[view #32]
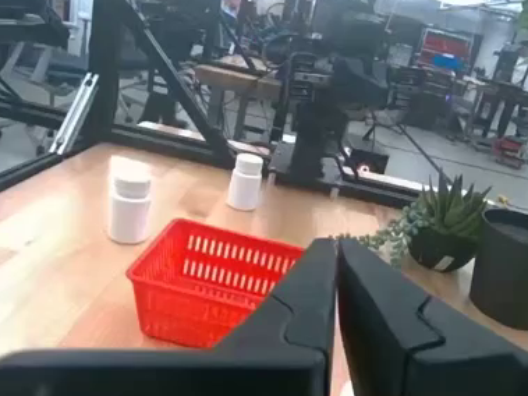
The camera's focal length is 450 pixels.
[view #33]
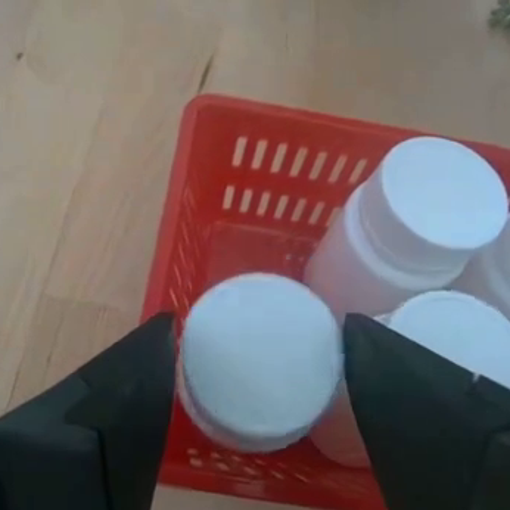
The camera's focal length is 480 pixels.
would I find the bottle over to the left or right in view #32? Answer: left
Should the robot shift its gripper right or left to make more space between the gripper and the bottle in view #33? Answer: left
